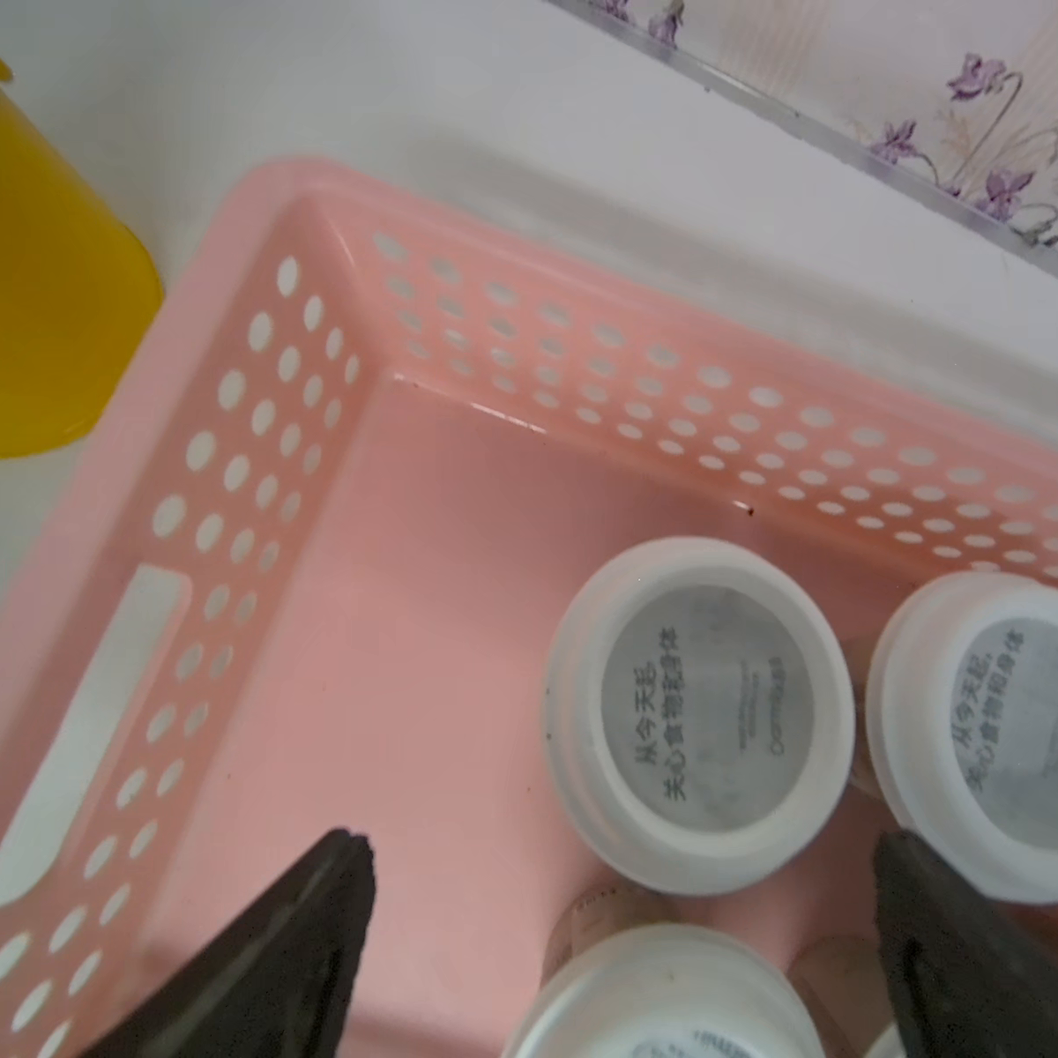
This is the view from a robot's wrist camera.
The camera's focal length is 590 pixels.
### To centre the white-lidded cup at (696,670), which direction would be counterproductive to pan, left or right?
left

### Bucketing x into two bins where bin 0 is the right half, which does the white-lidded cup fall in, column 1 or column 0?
column 0

